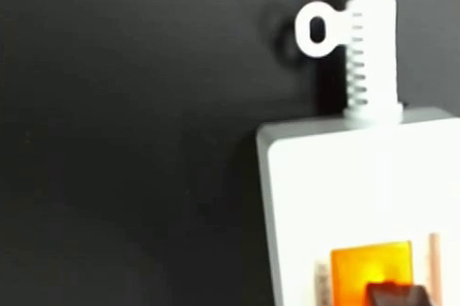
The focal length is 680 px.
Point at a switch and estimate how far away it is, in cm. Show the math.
Location: (358, 270)
Edges: (332, 286), (412, 277)
Span in pixels = √((412 − 332)² + (286 − 277)²) = 81 px
True span ≈ 2.0 cm
Distance = focal length × true span ÷ span in pixels = 680 × 2.0 ÷ 81 = 16.8 cm
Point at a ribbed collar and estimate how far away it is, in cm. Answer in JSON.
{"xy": [379, 55], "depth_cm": 16.7}
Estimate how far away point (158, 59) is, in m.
0.184
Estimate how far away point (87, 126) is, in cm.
18.7
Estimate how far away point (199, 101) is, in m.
0.188
